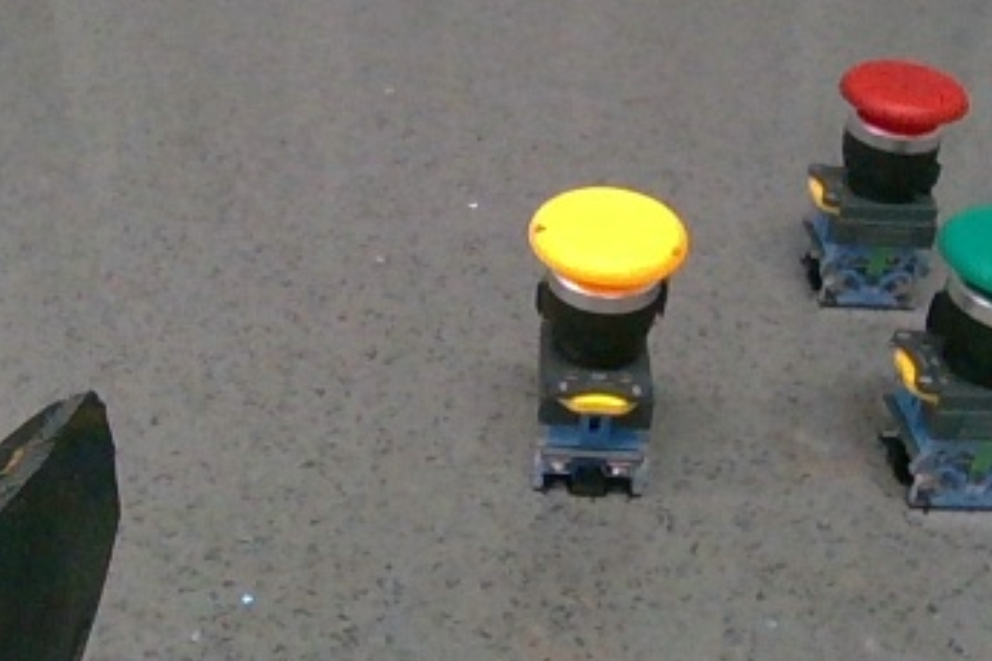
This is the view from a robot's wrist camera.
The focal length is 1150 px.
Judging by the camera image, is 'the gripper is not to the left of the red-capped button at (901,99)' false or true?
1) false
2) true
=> 1
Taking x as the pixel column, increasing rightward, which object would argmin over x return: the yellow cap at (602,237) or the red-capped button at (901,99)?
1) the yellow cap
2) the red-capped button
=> 1
